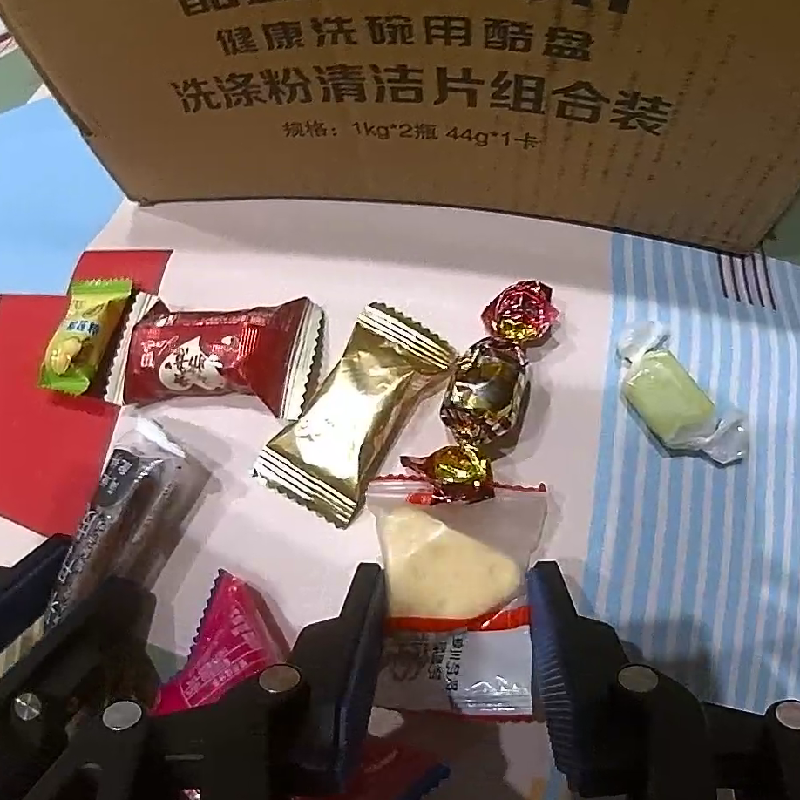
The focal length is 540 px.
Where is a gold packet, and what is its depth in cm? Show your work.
Pixel: (324, 459)
Edges: (296, 500), (413, 320)
Apparent size = sqrt((413 - 296)**2 + (500 - 320)**2) = 215 px
Actual size ~ 5.6 cm
Depth = focal length * actual size / apparent size = 540 * 5.6 / 215 = 14.1 cm
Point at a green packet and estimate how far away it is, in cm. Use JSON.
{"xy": [87, 330], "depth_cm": 14.1}
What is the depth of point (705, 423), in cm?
12.8
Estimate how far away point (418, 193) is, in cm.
15.5
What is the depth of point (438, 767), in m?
0.102
